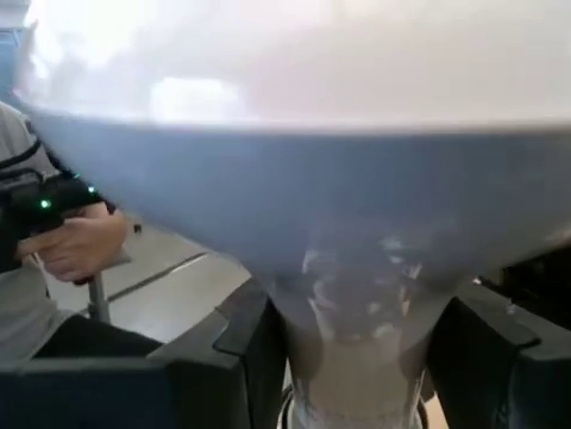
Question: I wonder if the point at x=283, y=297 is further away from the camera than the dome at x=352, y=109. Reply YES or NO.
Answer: YES

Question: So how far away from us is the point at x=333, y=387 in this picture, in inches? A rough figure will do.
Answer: 3 inches

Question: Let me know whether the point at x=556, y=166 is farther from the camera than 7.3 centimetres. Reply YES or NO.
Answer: NO

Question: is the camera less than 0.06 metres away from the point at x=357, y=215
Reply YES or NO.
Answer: YES

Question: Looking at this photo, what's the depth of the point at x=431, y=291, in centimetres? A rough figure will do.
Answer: 6 centimetres

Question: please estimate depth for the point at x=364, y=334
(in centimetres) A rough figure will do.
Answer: 7 centimetres

